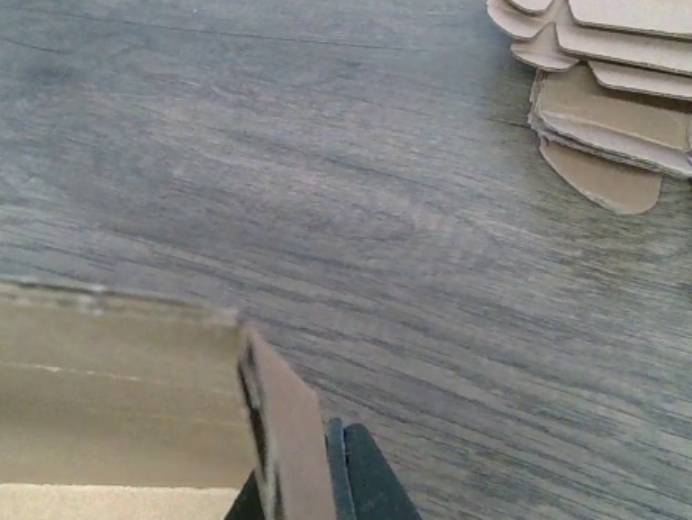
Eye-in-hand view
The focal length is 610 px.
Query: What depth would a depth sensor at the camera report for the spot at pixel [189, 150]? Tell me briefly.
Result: Somewhere near 28.8 centimeters.
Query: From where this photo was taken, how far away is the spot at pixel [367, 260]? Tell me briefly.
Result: Close to 24.2 centimeters.
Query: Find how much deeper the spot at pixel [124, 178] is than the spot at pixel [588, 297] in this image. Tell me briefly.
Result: Roughly 6.1 centimeters farther from the camera.
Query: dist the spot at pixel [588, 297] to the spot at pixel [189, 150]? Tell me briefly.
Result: Looks like 18.6 centimeters.
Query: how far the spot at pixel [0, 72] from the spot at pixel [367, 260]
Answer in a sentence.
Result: It comes to 26.0 centimeters.
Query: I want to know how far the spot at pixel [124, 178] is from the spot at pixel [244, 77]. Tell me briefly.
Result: Just about 8.2 centimeters.
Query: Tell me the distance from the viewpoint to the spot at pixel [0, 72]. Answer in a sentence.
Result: It's about 34.4 centimeters away.
